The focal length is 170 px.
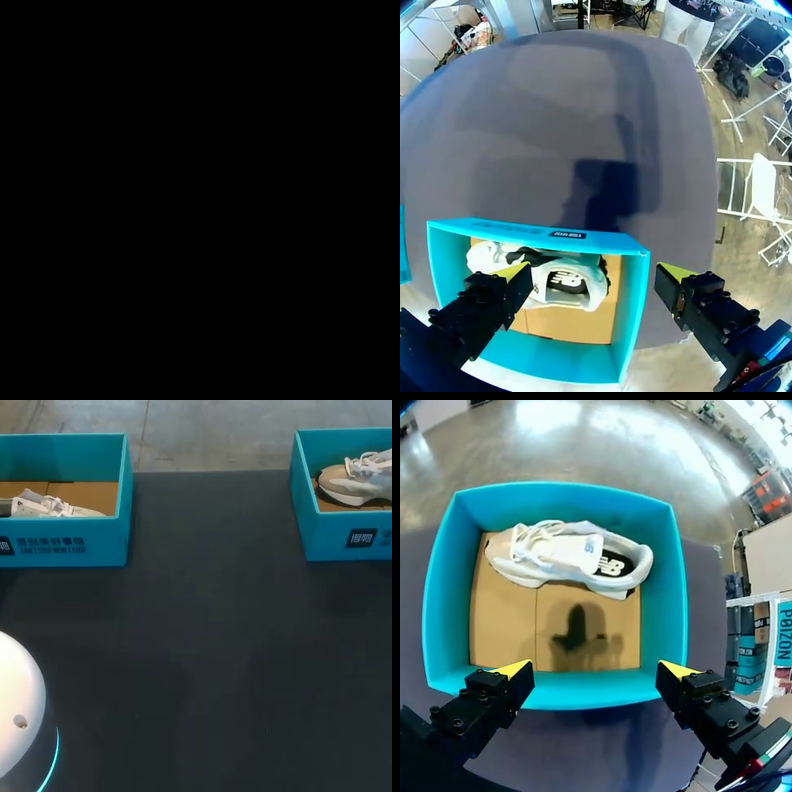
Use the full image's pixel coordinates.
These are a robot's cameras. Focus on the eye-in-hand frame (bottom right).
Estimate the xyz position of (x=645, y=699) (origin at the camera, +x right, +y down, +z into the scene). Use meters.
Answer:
(0.065, 0.136, 0.188)

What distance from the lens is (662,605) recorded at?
27.3 centimetres

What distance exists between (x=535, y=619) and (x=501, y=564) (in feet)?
0.384

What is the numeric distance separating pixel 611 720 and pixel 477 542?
481 mm

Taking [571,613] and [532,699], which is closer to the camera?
[532,699]

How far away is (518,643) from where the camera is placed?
28.9 cm

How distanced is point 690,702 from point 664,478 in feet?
7.128

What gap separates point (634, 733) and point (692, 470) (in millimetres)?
2965

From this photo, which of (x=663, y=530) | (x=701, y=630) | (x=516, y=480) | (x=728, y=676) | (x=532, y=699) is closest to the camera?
(x=532, y=699)

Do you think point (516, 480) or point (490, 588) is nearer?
point (490, 588)

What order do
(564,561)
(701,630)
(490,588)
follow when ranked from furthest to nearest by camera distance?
1. (701,630)
2. (490,588)
3. (564,561)

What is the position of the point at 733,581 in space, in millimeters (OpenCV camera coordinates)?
(1161, -131, 1117)

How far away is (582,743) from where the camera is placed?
0.280m

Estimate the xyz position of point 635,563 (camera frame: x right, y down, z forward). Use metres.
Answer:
(0.069, -0.057, 0.291)

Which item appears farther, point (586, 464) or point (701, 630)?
point (586, 464)

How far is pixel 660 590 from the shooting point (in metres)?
0.283

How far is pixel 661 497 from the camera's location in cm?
144.4

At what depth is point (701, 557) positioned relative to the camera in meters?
0.424

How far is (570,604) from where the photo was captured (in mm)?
320

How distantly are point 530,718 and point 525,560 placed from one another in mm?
309

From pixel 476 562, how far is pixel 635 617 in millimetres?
354

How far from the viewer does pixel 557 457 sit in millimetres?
1283

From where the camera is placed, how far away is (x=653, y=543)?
30.1cm
